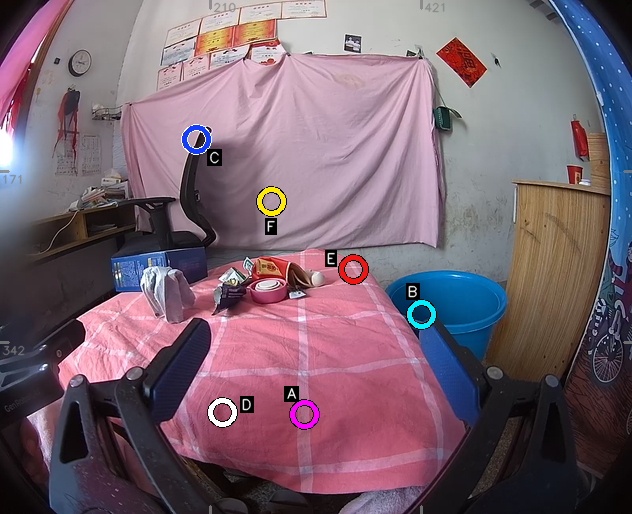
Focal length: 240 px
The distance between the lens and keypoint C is 1180 mm.
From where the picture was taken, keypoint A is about 155 mm away.
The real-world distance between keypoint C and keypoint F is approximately 595 mm.
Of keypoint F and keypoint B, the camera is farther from keypoint F.
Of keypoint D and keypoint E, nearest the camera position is keypoint D.
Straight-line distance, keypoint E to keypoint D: 375 mm.
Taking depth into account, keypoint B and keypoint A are 498 mm apart.
